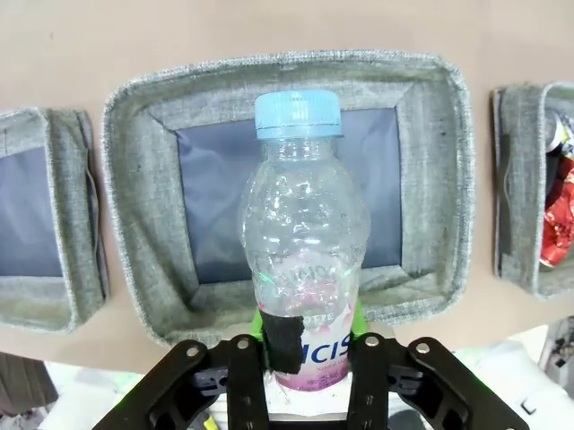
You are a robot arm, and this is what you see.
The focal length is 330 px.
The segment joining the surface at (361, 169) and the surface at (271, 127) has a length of 21.6 centimetres.
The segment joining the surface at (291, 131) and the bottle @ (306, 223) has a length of 2.9 centimetres.
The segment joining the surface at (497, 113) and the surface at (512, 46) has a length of 10.1 centimetres.
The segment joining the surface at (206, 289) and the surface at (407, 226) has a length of 21.0 centimetres.
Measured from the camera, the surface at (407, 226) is 31.0 centimetres away.
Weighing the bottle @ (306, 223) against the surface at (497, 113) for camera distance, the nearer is the bottle @ (306, 223).
